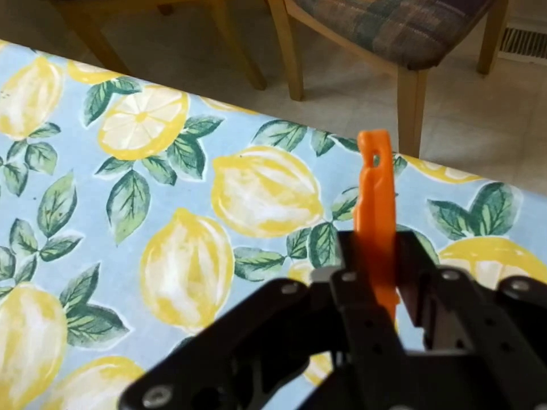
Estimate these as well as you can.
What distance is the spot at pixel (450,181) from the camera at (inches)? Leave out the unit.
10.6

Okay, the spot at pixel (545,135) versus the spot at pixel (264,214): which one's closer to the camera?
spot at pixel (264,214)

Depth check: is the spot at pixel (421,187) in front of the spot at pixel (398,266) from the camera's point of view? Answer yes or no.
No

Which is further off, the spot at pixel (44,328) or the spot at pixel (199,102)?
spot at pixel (199,102)

